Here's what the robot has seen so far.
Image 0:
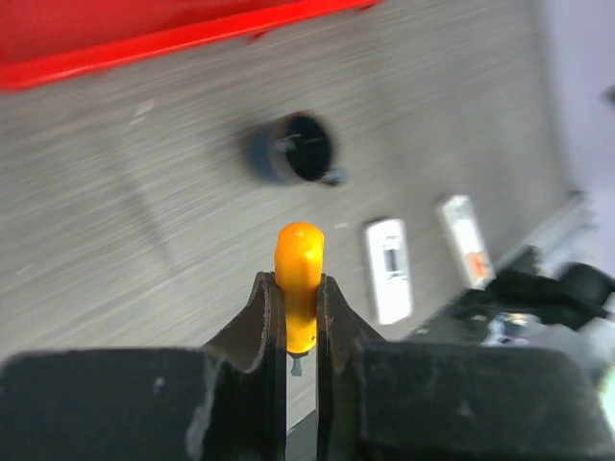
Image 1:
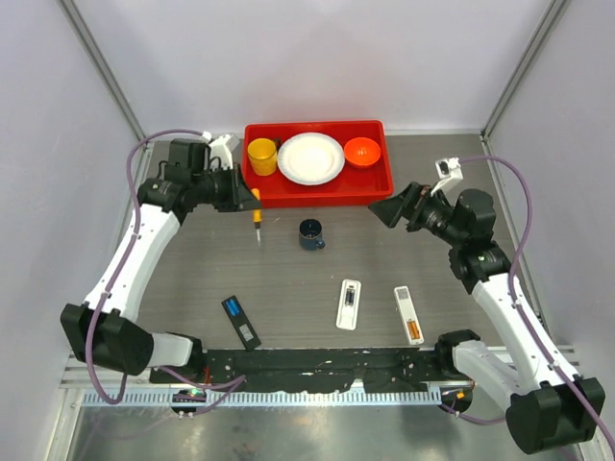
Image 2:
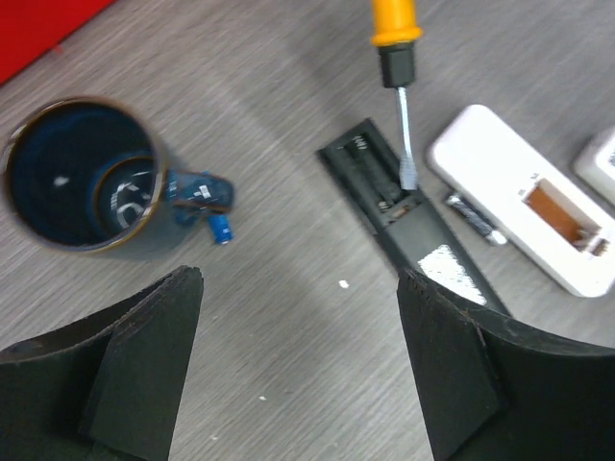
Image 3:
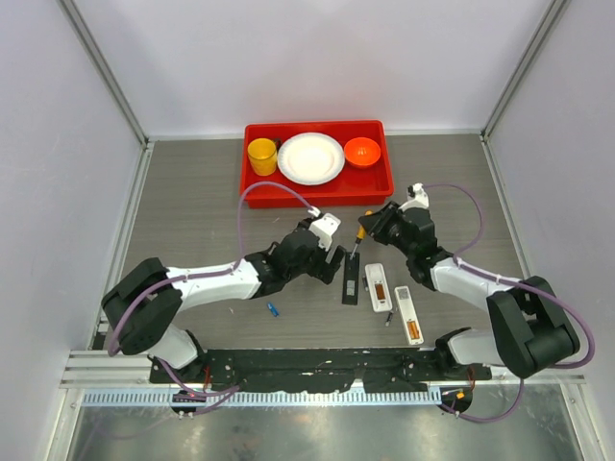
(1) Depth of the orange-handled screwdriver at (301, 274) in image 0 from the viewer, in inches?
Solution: 5 in.
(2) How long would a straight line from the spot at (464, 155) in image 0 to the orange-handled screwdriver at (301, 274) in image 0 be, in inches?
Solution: Just about 20 in.
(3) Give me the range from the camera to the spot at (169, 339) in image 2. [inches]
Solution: About 4 in.
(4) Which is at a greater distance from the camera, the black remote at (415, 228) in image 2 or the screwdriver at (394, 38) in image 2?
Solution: Looks like the black remote.
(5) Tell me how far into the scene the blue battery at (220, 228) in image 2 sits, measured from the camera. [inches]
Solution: The camera is 8 in from the blue battery at (220, 228) in image 2.
